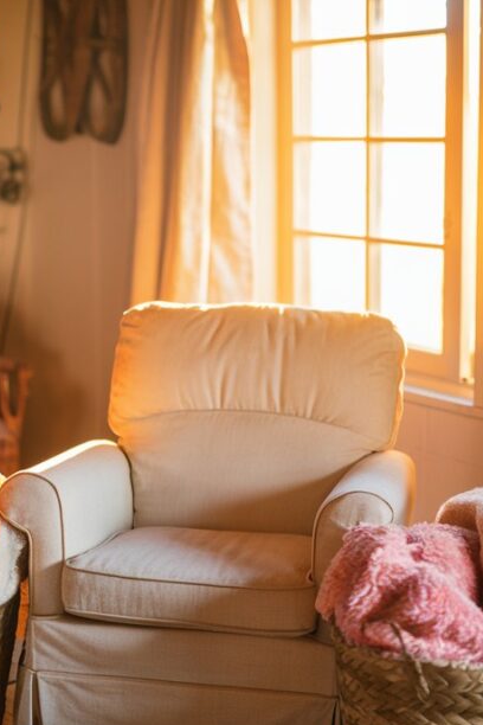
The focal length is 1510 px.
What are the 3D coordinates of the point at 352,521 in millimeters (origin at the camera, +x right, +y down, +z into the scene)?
(223, 321, 3050)

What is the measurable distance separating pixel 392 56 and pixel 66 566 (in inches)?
70.7

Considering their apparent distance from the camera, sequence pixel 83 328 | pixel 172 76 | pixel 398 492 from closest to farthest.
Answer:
pixel 398 492 → pixel 172 76 → pixel 83 328

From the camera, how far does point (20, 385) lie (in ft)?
16.9

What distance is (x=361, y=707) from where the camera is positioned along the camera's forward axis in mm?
2750

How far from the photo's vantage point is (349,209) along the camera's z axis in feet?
14.5

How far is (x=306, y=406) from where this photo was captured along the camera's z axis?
3.58 m

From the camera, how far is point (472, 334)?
3.95 metres

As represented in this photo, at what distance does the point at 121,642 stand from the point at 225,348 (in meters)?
0.83

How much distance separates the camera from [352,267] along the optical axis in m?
4.43

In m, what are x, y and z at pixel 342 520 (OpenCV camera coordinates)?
(0.20, 0.32, 3.05)

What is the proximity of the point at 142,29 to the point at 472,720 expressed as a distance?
306 centimetres

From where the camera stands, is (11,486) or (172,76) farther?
(172,76)

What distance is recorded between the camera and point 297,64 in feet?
15.1

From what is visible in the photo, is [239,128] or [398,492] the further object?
[239,128]

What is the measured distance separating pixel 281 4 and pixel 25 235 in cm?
164

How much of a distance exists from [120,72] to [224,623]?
2.60 m

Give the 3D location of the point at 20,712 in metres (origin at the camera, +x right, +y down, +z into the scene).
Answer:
(-0.48, 0.75, 3.24)

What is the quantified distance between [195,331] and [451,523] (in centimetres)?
93

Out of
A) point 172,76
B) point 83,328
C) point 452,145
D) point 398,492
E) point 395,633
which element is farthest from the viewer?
point 83,328

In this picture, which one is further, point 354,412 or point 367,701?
point 354,412

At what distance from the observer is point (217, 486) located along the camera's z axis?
355 centimetres

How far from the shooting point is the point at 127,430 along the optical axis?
368 centimetres
